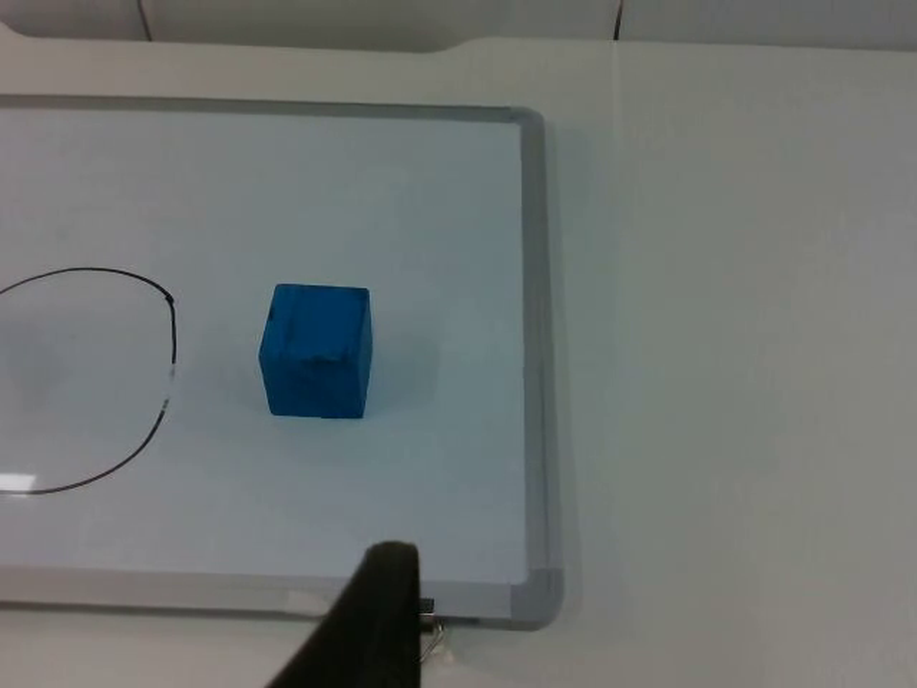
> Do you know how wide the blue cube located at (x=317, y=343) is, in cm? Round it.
6 cm
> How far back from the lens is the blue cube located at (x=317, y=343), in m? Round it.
0.43 m
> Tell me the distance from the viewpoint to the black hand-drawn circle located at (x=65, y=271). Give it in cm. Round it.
53 cm
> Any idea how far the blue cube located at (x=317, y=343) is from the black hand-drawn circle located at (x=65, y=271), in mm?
205 mm
